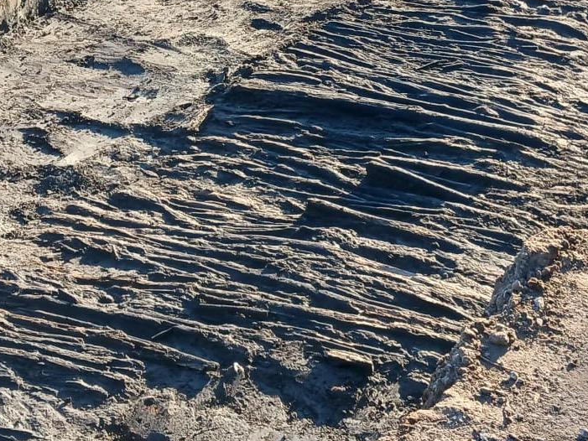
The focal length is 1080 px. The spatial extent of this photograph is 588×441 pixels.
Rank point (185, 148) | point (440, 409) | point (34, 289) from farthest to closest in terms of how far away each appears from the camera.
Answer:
point (185, 148)
point (34, 289)
point (440, 409)

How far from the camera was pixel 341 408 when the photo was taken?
3667mm

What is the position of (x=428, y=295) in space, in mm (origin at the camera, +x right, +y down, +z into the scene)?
(499, 278, 4034)

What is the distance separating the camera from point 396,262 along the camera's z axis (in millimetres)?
4188

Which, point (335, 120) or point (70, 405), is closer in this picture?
point (70, 405)

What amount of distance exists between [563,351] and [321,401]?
32.7 inches

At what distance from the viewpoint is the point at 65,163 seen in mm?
4804

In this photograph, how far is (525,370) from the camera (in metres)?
3.33

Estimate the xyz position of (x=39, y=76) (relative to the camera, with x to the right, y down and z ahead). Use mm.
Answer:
(-1265, -718, 5429)

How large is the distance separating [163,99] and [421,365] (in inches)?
80.9

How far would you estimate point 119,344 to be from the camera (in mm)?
3867

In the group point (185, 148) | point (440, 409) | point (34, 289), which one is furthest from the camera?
point (185, 148)

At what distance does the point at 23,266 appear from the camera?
4.23 m

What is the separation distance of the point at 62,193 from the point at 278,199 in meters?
0.92

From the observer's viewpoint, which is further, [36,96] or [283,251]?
[36,96]

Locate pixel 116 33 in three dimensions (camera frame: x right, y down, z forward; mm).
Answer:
(-940, -993, 5734)

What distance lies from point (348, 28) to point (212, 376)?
2.44 meters

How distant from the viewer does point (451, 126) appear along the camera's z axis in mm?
4870

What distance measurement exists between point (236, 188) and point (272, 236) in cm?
38

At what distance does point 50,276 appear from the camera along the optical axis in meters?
4.16

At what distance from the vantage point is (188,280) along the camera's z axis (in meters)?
4.11

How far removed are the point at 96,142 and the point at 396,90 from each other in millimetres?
1418

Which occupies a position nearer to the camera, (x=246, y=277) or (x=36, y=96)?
(x=246, y=277)
